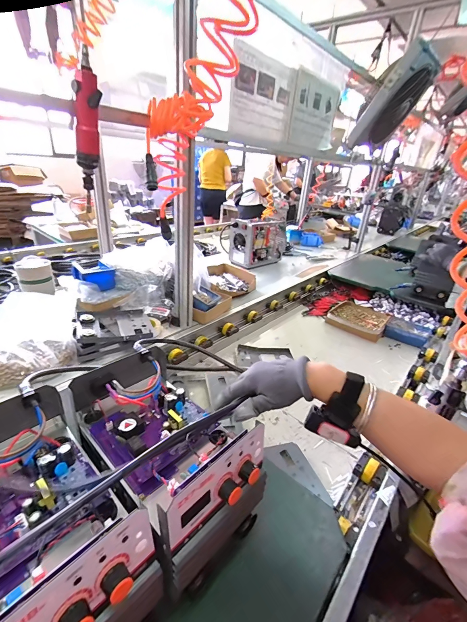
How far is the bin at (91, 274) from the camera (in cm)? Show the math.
Edge pixels: (71, 263), (115, 284)
Actual size parallel to the image plane ≈ 16.4 cm
Size in pixels = sqrt((115 - 71)^2 + (284 - 263)^2) = 49 px
Focal length ≈ 300 px
Distance = focal length * actual size / size in pixels = 300 * 16.4 / 49 = 100.4 cm
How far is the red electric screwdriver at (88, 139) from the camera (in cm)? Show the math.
Edge pixels: (82, 46), (90, 201)
Actual size parallel to the image plane ≈ 27.3 cm
Size in pixels = sqrt((90 - 82)^2 + (201 - 46)^2) = 155 px
Distance = focal length * actual size / size in pixels = 300 * 27.3 / 155 = 52.8 cm
